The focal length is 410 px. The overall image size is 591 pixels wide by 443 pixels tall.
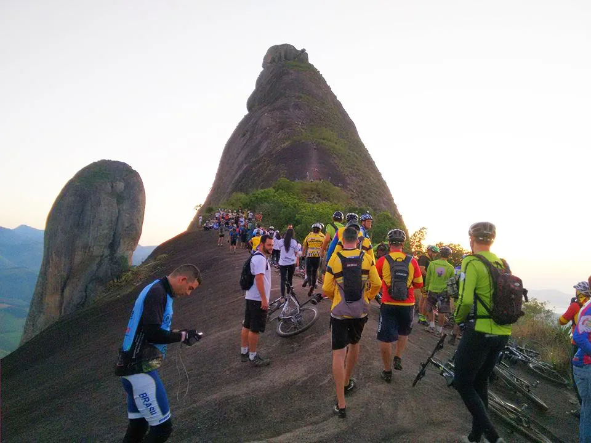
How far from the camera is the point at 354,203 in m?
39.0

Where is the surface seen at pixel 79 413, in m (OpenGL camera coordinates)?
(-3.96, -3.52, -7.54)

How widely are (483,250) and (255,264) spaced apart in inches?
129

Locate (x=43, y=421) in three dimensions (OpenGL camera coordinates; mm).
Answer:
(-4788, -3806, -7824)

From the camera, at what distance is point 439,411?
17.5ft

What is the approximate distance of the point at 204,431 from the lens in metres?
5.21

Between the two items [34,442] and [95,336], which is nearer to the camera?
[34,442]

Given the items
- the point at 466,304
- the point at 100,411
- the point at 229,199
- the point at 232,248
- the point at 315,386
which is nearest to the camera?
the point at 466,304

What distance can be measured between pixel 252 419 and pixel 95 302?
21.2 metres

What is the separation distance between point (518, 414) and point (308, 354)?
313 cm

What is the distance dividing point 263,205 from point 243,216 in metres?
6.37

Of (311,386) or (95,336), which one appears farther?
(95,336)

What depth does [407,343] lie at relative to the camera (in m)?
8.17

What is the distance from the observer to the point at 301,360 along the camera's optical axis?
6699 mm

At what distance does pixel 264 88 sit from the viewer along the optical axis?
70688 mm

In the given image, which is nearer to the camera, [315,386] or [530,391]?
[315,386]

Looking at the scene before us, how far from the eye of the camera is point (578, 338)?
4301 millimetres

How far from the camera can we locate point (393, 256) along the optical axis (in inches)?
232

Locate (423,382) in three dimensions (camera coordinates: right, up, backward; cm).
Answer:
(191, -239, -613)

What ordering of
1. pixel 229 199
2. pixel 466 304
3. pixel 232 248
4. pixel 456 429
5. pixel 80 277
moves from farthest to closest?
1. pixel 229 199
2. pixel 80 277
3. pixel 232 248
4. pixel 456 429
5. pixel 466 304

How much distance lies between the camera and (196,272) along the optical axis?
152 inches

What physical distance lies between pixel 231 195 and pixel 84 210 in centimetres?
1906

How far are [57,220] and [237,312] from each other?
67.0 feet
